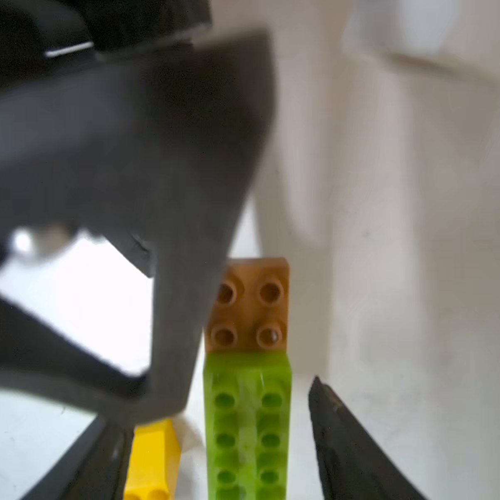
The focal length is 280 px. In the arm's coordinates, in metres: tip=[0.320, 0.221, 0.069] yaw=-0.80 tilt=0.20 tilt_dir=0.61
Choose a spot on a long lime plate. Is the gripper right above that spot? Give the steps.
Long lime plate: pixel (248, 416)
Going straight down, the gripper lands at: (218, 401)
Gap right in the image ≈ 0.011 m
Gap up in the image ≈ -0.006 m
Image right, in the arm's axes = (cos(yaw), sin(yaw)) = (cos(-0.80), sin(-0.80)) = (0.697, -0.717)
Image up, in the arm's axes = (-sin(yaw), cos(yaw)) = (0.717, 0.697)
Move = gap right × image right + gap up × image up = 0.011 × (0.697, -0.717) + (-0.006) × (0.717, 0.697) = (0.003, -0.012) m
New position = tip + move = (0.320, 0.221) + (0.003, -0.012) = (0.323, 0.209) m
Length of the move = √(0.003² + (-0.012)²) = 0.012 m
Lined up (within 0.02 m)? 0.012 < 0.02, so yes
